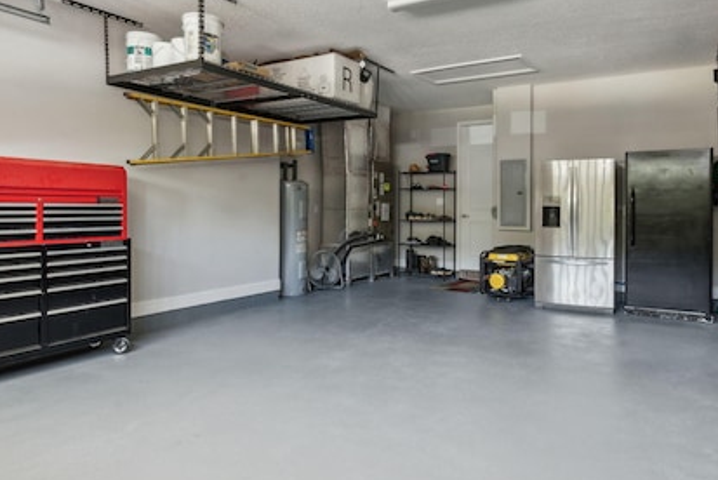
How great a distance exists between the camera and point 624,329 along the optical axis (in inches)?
176

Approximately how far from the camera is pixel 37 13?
409 cm

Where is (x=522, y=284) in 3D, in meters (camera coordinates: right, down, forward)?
(2.16, 0.57, 5.98)

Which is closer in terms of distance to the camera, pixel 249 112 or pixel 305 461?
pixel 305 461

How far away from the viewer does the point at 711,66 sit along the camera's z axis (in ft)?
16.5

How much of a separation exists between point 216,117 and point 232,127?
0.19 metres

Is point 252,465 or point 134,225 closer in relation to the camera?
point 252,465

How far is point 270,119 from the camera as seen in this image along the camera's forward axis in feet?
18.2

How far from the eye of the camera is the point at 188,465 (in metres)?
2.44

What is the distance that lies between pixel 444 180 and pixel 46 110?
220 inches

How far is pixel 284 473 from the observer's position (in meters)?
2.29

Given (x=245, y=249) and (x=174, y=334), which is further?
(x=245, y=249)

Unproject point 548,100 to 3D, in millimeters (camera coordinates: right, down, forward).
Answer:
(2710, -2001, 6295)

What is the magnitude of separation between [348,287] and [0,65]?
4.60m

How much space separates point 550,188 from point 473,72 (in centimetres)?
178

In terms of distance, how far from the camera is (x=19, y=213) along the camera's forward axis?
12.2 feet

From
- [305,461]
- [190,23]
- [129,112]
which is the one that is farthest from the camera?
[129,112]

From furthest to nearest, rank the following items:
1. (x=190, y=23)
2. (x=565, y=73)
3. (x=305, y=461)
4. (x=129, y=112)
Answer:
(x=565, y=73) > (x=129, y=112) > (x=190, y=23) > (x=305, y=461)

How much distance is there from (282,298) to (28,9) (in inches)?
153

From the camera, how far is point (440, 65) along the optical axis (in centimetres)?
549

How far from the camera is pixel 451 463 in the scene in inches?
89.3

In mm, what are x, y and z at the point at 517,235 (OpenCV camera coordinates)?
(2450, -78, 6988)

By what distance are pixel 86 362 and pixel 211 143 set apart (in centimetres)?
231
